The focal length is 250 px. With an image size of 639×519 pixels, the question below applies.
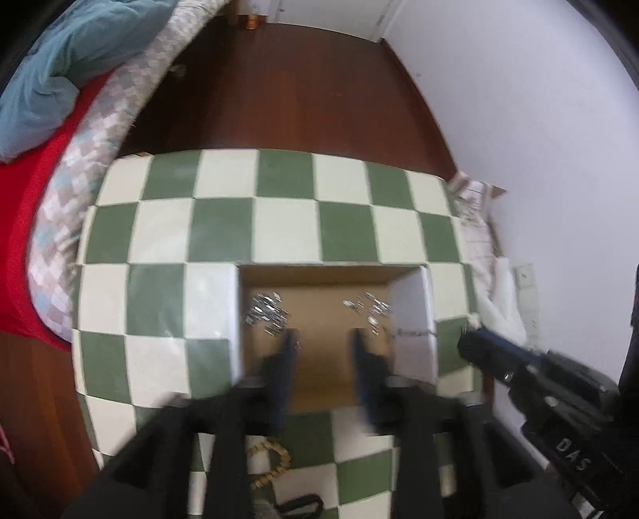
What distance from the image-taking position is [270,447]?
0.209 meters

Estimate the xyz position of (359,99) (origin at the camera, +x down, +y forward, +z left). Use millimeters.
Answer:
(-887, 1031, -194)

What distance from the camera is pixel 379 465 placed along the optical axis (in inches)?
9.20

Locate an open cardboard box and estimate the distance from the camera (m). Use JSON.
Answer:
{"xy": [411, 307], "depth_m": 0.244}

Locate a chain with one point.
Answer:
(381, 307)

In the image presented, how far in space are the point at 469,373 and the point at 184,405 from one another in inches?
14.72

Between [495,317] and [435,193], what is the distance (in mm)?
447

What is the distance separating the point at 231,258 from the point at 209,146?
29.04 inches

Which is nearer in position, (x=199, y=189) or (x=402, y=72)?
(x=199, y=189)

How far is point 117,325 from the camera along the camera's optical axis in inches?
7.69

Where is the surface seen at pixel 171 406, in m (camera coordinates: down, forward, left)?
(0.049, 0.066, 0.054)

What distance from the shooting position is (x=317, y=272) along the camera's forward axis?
0.719 feet

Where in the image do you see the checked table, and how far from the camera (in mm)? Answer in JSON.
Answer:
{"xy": [224, 223], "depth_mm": 257}

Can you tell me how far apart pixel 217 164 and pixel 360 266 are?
0.723 feet

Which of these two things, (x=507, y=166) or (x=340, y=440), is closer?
(x=340, y=440)

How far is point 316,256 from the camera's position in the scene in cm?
27.8

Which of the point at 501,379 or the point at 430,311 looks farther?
the point at 430,311

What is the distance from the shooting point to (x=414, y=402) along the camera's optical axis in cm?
6.8

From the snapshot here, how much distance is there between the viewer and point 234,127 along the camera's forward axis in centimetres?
79.7

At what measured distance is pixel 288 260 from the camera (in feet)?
0.878

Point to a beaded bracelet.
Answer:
[274,455]
